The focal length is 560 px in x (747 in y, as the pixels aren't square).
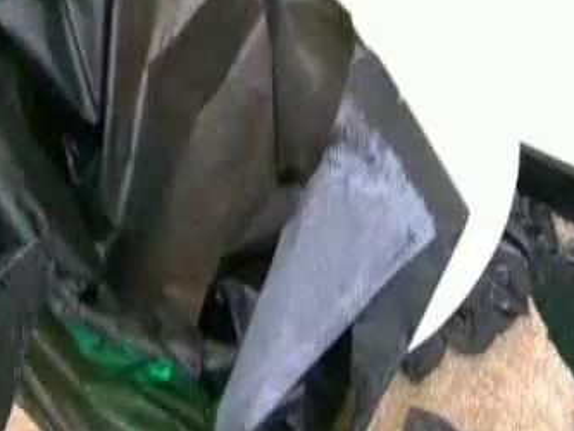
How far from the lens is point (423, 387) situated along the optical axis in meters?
0.496

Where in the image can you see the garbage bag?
(197,121)

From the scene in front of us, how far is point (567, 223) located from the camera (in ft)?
1.987

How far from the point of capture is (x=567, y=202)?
1.965 ft

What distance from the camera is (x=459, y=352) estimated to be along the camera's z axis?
20.29 inches

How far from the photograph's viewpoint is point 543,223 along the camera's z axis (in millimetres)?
595

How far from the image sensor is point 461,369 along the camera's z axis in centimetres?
50.9

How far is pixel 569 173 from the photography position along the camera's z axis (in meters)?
0.584
